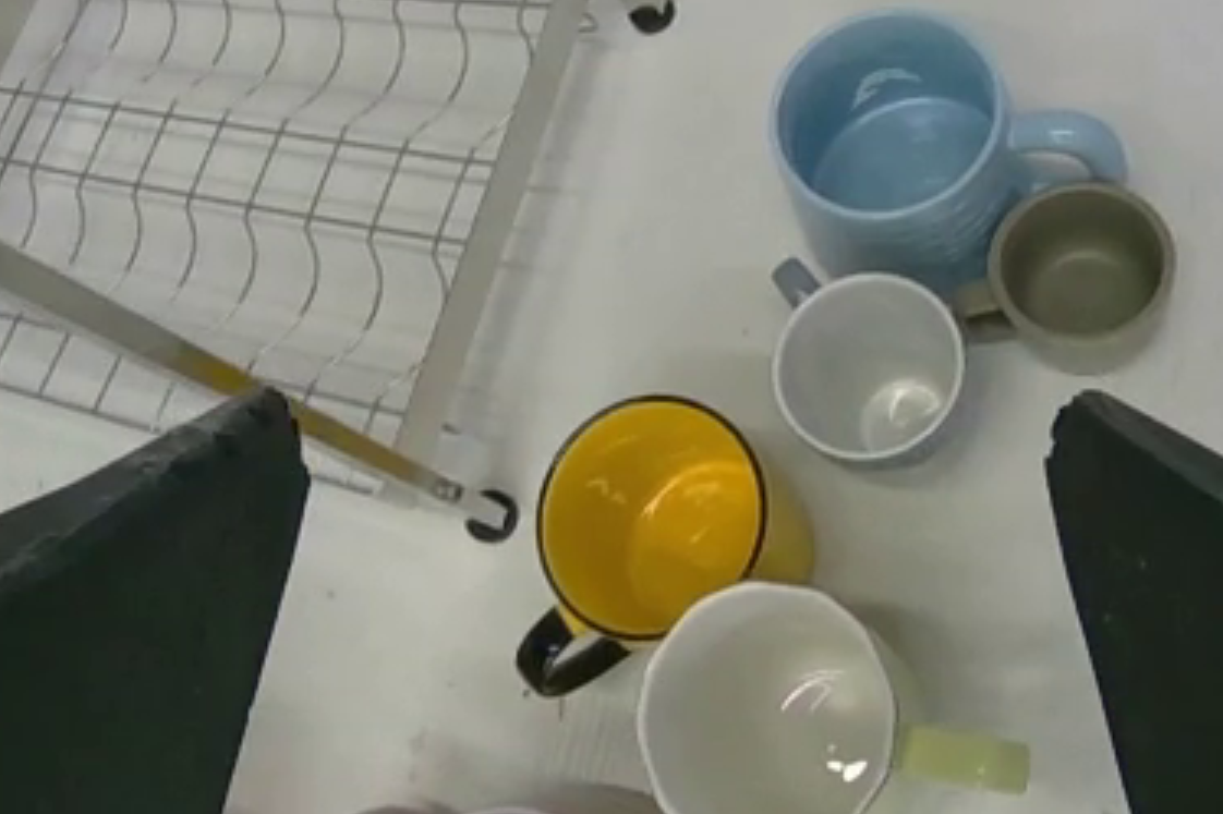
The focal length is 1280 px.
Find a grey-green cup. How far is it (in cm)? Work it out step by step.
Position in the image: (1080, 259)
Opposite edges: (1040, 355), (1102, 183)
Size in pixels = sqrt((1102 - 1040)^2 + (355 - 183)^2) = 183 px
Physical size: about 7.1 cm
Distance from the camera = focal length * physical size / size in pixels = 1280 * 7.1 / 183 = 49.7 cm
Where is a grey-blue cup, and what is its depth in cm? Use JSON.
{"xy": [904, 152], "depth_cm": 56.3}
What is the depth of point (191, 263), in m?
0.684
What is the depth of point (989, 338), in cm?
52.0
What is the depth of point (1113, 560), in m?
0.128
